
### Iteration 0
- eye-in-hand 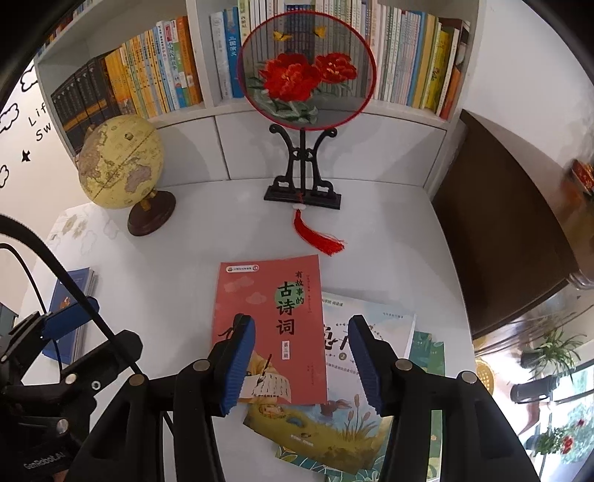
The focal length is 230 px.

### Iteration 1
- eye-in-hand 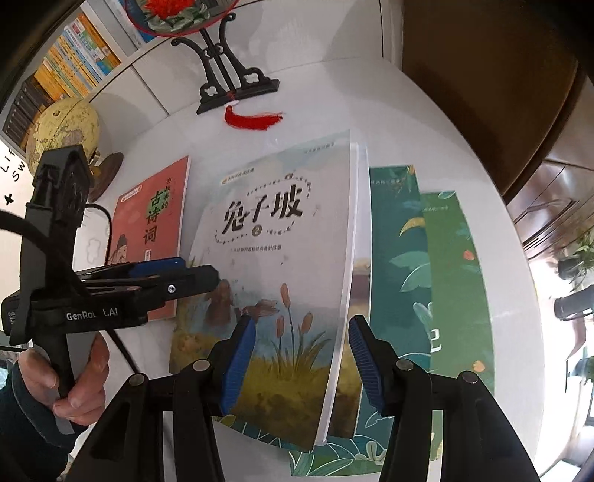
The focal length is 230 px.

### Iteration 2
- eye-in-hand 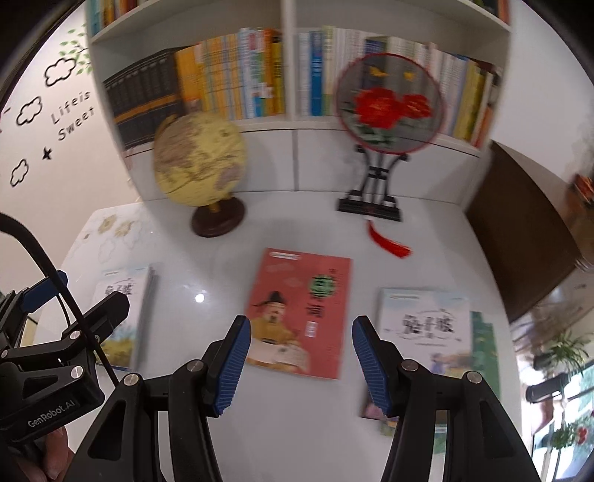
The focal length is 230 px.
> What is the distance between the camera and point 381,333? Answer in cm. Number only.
33.7
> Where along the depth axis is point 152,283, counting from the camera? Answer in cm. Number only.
40.8
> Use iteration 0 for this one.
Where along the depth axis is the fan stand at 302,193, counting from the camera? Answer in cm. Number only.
43.9
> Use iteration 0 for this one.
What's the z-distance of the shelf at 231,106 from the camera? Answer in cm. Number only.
34.4
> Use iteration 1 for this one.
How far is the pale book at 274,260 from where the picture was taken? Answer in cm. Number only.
16.7
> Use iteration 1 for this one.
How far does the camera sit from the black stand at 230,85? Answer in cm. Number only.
28.8
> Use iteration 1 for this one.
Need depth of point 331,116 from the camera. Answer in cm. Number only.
24.9
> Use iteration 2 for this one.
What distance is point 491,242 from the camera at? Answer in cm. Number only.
43.4
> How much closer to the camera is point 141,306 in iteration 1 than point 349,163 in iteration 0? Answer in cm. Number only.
36.1
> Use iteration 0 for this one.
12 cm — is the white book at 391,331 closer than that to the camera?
no
